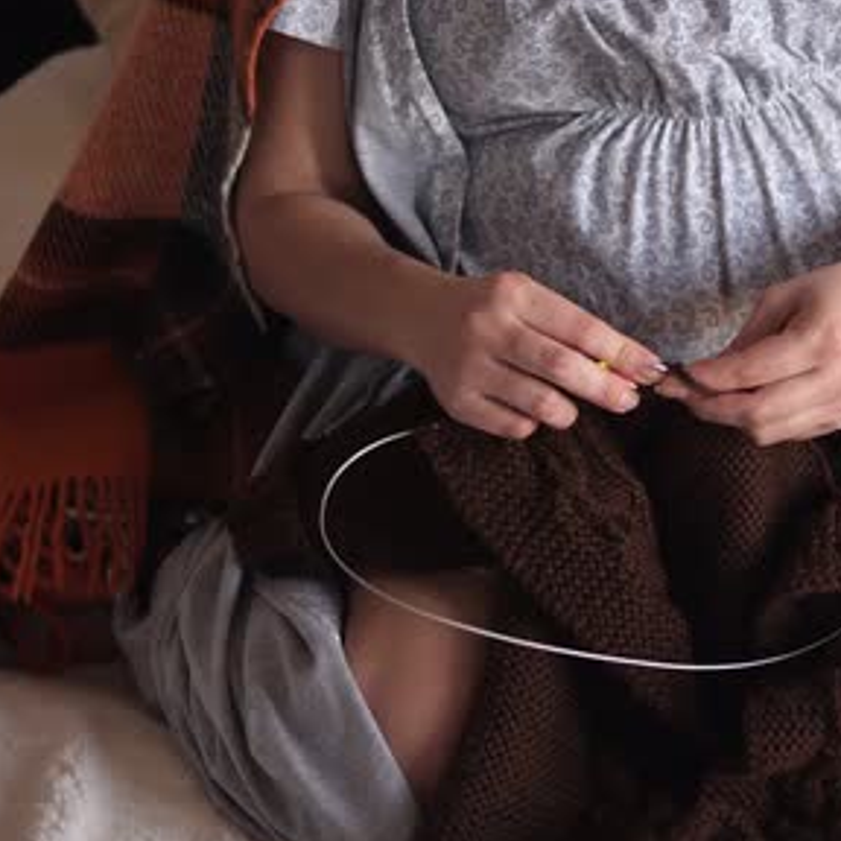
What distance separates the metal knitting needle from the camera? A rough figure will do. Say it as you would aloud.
one hundred forty-nine centimetres

